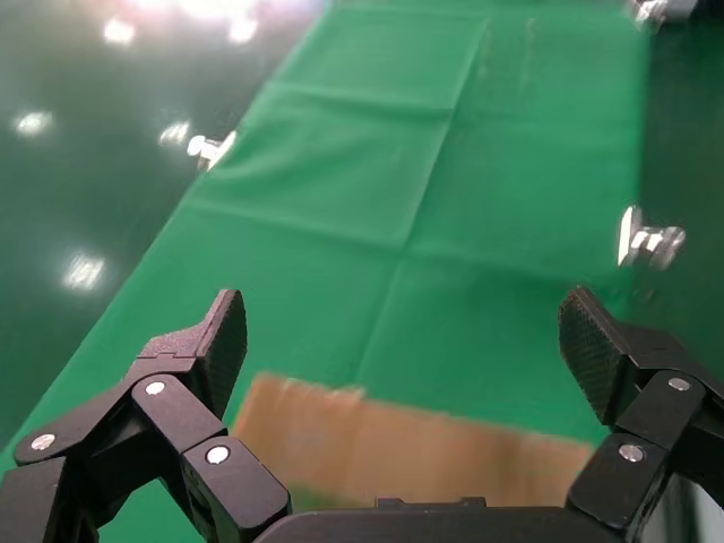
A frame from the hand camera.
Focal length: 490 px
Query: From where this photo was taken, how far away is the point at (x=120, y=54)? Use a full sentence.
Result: Looking through the camera, the point at (x=120, y=54) is about 86.0 cm away.
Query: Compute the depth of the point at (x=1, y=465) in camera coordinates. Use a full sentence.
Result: The estimated depth of the point at (x=1, y=465) from the camera is 47.9 cm.
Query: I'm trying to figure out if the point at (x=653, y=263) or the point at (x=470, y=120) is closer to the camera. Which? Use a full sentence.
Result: The nearer to the camera, of the point at (x=653, y=263) and the point at (x=470, y=120), is the point at (x=653, y=263).
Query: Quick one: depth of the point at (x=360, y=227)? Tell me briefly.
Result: The depth of the point at (x=360, y=227) is 62.3 cm.
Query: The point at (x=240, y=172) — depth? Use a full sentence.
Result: From where the picture was taken, the point at (x=240, y=172) is about 68.4 cm away.
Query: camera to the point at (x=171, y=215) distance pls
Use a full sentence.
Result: The z-distance from the camera to the point at (x=171, y=215) is 64.7 cm.
